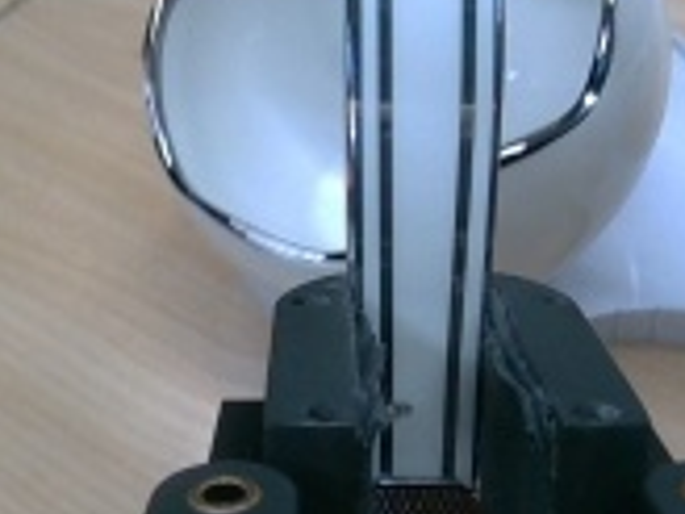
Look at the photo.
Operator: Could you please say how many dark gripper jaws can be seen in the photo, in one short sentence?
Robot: There are two dark gripper jaws in the photo.
Operator: What's the camera depth reading for the flat white strap at pixel <423, 119>? Roughly is fine.
Robot: approximately 4 inches
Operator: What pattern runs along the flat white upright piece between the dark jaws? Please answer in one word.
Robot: Striped
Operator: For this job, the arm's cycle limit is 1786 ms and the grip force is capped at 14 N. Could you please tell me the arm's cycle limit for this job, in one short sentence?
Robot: The arm's cycle limit is 1786 ms.
Operator: How far off is point <43, 265> from whoever took this picture? Roughly is fine.
Robot: approximately 13 inches
Operator: Given 5.4 inches, is point <102, 482> nearer the camera than that? Write 1 for yes and 0 for no.
Robot: 0
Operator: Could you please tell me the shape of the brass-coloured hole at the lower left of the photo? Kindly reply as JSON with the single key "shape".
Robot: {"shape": "round"}
Operator: Please identify which of point <444, 265> and point <135, 390> is nearest the camera.
Robot: point <444, 265>
